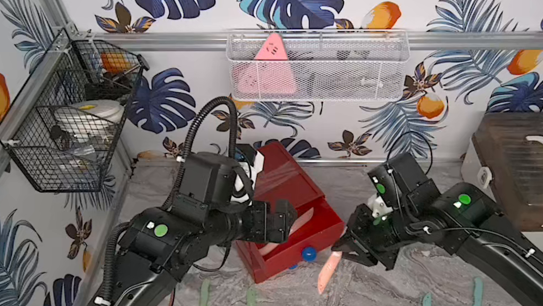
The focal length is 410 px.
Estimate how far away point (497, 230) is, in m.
0.49
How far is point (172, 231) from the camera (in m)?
0.47
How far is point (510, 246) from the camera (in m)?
0.48
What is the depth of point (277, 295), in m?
0.98
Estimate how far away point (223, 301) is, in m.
0.96
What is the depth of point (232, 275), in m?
1.00
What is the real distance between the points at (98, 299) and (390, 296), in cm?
69.6
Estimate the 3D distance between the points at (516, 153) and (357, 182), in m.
0.42
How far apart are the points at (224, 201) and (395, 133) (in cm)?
79.1
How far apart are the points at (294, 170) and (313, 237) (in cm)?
18.3
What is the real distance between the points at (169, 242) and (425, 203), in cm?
33.2
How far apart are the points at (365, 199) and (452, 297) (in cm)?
34.9
